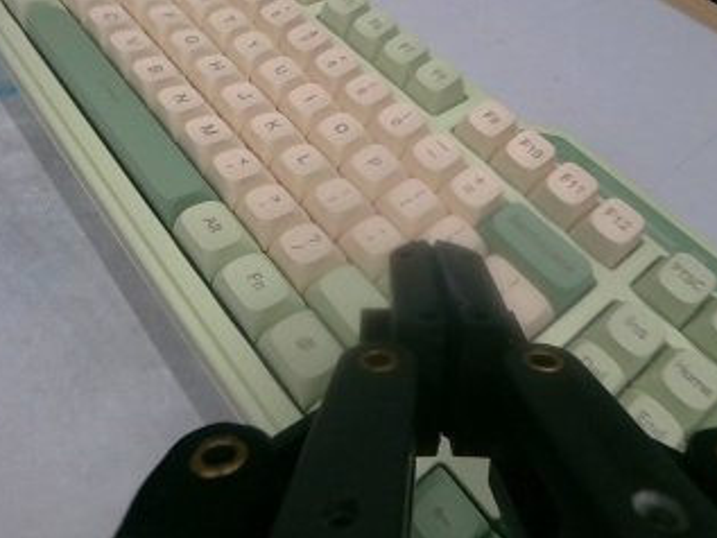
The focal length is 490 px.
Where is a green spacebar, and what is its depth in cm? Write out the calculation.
Pixel: (163, 172)
Edge pixels: (94, 123), (134, 93)
Size in the image = √((134 - 94)² + (123 - 93)²) = 50 px
Physical size ≈ 1.7 cm
Depth = focal length · physical size / size in the image = 490 · 1.7 / 50 = 16.7 cm
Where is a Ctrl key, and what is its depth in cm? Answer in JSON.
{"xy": [446, 516], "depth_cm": 11.0}
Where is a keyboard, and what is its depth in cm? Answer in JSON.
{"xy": [283, 145], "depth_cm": 16.6}
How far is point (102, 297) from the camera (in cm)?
15.7
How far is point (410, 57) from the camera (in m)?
0.189
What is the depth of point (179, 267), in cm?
14.3
